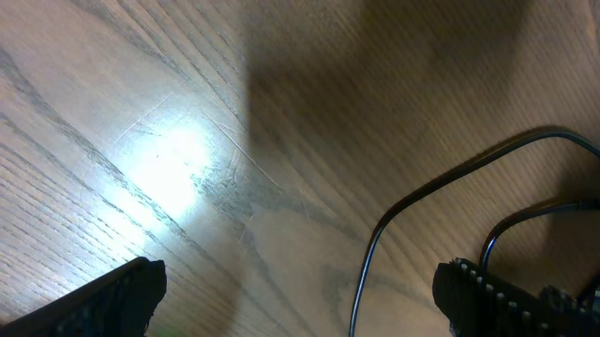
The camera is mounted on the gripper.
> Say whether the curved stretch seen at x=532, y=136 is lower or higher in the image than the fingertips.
Higher.
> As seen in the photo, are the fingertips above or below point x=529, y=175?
Below.
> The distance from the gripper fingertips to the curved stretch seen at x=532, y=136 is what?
About 18.5 cm.
